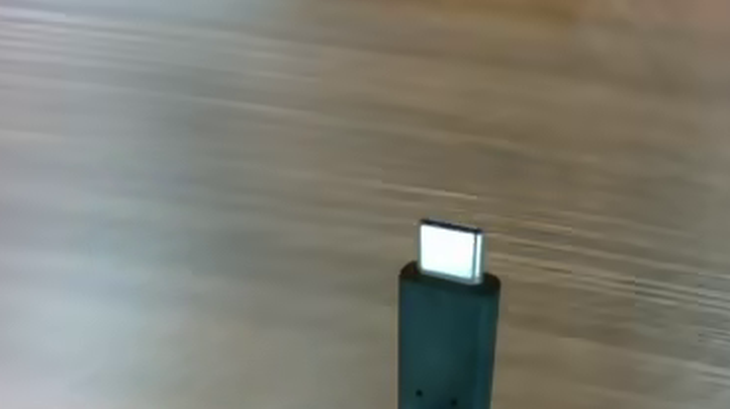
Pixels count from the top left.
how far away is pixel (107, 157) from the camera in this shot 19.3 centimeters.
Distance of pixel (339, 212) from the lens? 17.9 centimeters.
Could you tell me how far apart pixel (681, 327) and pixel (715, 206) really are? 3.4 centimeters.
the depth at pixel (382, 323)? 18.4 centimeters.
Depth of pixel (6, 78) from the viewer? 19.5 centimeters.
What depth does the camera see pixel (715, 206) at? 15.1 centimeters.
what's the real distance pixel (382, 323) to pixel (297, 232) 3.5 centimeters.
